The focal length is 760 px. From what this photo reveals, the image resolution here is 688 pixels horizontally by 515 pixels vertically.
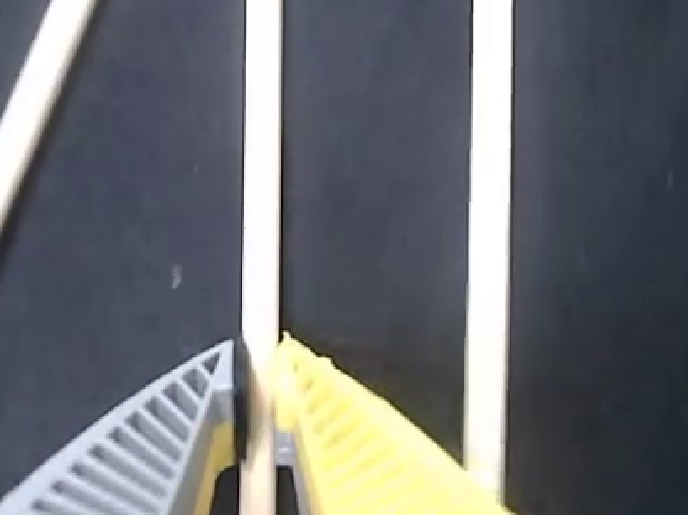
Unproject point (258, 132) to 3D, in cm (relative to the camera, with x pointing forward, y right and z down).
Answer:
(15.3, -1.7, -2.5)

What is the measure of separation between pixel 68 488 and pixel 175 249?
0.068 meters

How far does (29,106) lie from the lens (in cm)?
15.3

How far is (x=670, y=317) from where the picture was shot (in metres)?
0.152

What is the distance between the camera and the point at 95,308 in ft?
0.510

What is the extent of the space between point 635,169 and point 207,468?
9.7cm

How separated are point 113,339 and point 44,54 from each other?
60 mm

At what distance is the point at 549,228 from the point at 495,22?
0.041 metres

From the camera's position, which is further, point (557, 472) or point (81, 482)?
point (557, 472)

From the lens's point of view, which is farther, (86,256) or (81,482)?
(86,256)

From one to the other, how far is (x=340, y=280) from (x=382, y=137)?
0.030 m

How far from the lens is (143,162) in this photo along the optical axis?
0.154 meters

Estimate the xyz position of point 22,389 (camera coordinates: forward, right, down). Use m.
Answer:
(0.156, -0.067, 0.028)

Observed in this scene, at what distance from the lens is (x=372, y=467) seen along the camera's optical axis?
0.341 feet

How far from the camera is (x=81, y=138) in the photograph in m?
0.154

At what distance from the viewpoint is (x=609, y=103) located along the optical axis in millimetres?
150

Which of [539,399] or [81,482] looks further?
[539,399]

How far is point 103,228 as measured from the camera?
15.5cm

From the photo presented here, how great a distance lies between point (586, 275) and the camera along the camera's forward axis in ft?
0.497

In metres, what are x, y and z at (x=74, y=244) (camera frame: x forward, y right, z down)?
(0.155, -0.056, -0.003)

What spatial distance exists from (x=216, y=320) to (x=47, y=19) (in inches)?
2.78
